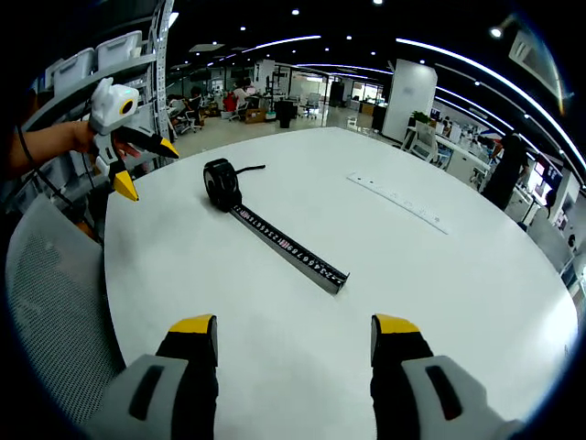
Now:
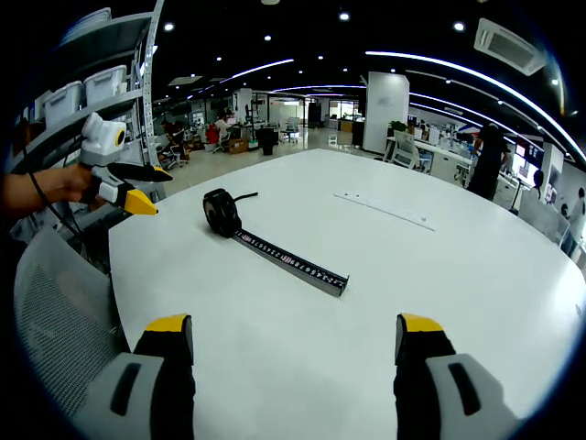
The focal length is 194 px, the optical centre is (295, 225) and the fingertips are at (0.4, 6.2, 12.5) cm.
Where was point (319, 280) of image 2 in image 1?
[316, 273]
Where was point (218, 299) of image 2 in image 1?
[206, 280]
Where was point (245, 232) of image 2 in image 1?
[244, 208]
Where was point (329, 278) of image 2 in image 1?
[327, 272]
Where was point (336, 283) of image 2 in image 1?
[334, 279]
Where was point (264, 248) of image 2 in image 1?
[261, 228]
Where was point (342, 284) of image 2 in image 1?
[341, 282]
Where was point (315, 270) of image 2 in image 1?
[313, 261]
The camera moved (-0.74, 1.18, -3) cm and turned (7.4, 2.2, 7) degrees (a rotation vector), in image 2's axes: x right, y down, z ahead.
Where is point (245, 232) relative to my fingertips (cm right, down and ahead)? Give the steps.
Same point in image 1: (244, 208)
Lens distortion: small
With the camera's turn undone = (244, 208) rotated by (-7.4, -2.2, -7) degrees = (236, 240)
Disparity in x = 236 - 245 = -9 px, too small to triangulate
Depth ≈ 36.3 cm
Right of the camera ≈ -9.6 cm
Down from the camera ≈ 1.2 cm
Offset = (right, down, depth) - fingertips = (-9.6, 1.2, 36.3) - (0.4, 6.2, 12.5) = (-10.0, -5.0, 23.8) cm
Would the fingertips close on that exact spot? no
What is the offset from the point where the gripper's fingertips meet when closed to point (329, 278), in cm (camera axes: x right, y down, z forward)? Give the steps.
Same point in image 1: (327, 272)
Lens distortion: small
With the camera's turn undone = (327, 272) rotated by (-7.4, -2.2, -7) degrees = (328, 295)
Disparity in y = 295 - 278 = 17 px
Pixels from centre = 295 - 225 = 70 px
Depth = (focal length × move down - pixels from centre × move ahead) / disparity = (194 × 1.18 - 70 × (-3)) / 17 = (228.92 - (-210)) / 17 = 438.92 / 17 = 25.8 cm
Right of the camera ≈ 4.6 cm
Down from the camera ≈ 7.2 cm
Offset = (right, down, depth) - fingertips = (4.6, 7.2, 25.8) - (0.4, 6.2, 12.5) = (4.2, 1.0, 13.3) cm
Would the fingertips close on that exact spot? no
